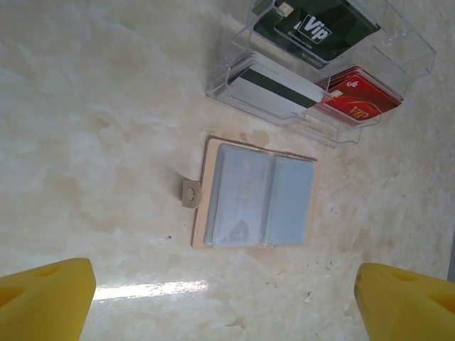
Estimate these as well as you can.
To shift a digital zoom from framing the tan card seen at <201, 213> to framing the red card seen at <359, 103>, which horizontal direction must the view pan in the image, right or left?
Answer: right
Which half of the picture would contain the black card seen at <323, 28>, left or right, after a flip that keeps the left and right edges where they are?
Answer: right
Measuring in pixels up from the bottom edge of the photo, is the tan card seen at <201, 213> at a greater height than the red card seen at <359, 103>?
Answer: no
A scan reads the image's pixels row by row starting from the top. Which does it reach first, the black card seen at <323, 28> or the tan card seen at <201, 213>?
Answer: the black card
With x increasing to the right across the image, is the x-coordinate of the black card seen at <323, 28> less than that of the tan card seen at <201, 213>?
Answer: no
